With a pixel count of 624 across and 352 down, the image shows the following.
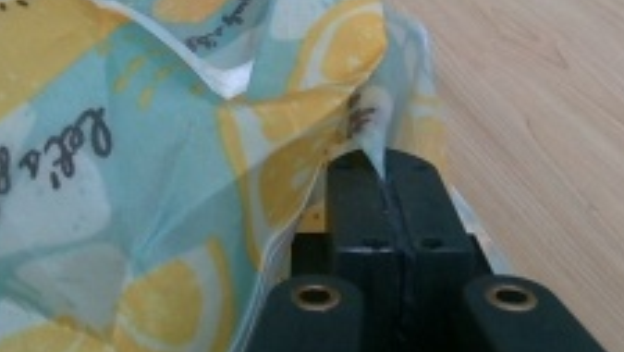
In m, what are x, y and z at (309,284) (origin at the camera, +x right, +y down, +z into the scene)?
(0.000, 0.013, 0.075)

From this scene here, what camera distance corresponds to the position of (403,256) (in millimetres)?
82

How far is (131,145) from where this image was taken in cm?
11.4

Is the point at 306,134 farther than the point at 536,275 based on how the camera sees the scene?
No

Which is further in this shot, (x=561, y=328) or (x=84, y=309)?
(x=84, y=309)

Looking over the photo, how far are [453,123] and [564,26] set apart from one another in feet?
0.371

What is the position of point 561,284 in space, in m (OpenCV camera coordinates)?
(0.110, 0.048, 0.265)

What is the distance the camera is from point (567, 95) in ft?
1.081

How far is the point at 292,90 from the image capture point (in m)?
0.110

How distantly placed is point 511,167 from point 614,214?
0.052 m

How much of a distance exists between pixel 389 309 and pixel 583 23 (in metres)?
0.343

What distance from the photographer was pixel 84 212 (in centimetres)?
11.6

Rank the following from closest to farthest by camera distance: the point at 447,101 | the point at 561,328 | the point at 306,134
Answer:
1. the point at 561,328
2. the point at 306,134
3. the point at 447,101

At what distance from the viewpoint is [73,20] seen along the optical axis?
0.127m

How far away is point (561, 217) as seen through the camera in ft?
0.932

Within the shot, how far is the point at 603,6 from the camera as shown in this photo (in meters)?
0.375

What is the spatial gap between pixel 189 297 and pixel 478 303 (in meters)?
0.057

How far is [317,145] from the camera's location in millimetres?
103

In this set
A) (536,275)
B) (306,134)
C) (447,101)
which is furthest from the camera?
(447,101)

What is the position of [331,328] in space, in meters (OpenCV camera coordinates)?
(0.002, 0.017, 0.066)

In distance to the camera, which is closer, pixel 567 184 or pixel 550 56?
pixel 567 184

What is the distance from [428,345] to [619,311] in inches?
8.46

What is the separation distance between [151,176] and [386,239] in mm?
49
